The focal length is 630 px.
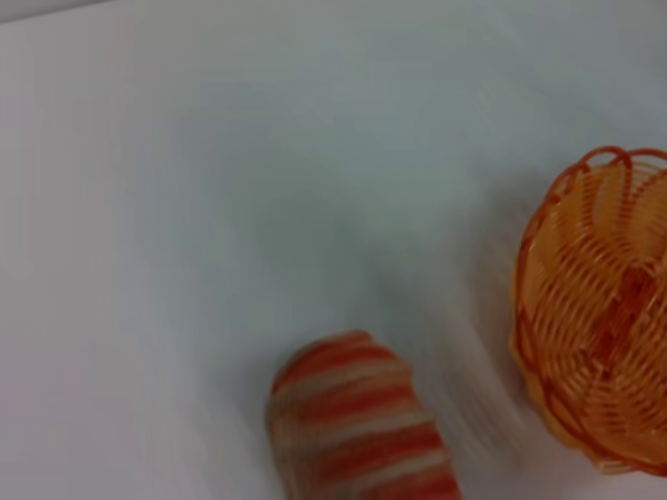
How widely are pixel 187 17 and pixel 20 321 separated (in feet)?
0.625

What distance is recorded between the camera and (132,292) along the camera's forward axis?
256 mm

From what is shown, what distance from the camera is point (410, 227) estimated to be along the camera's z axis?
1.036ft

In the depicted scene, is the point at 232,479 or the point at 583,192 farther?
the point at 583,192

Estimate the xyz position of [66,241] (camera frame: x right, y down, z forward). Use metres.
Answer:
(-0.105, -0.005, 0.259)

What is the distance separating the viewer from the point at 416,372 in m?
0.275

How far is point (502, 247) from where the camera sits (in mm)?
327

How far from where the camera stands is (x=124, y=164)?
0.938ft

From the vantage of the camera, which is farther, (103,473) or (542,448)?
(542,448)

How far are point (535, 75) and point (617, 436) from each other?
0.241 meters

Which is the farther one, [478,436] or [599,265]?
[599,265]

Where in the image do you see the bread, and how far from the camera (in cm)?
(360,427), 21.9 cm

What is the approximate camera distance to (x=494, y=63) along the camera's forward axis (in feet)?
1.326

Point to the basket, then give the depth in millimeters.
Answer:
(600, 333), 297 millimeters

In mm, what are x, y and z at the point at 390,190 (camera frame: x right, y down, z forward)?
(33, -32, 325)

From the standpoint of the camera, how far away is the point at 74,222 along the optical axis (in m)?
0.265

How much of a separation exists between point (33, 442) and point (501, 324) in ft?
0.666

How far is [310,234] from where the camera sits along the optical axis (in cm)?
29.6

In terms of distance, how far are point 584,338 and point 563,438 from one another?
6.7 cm
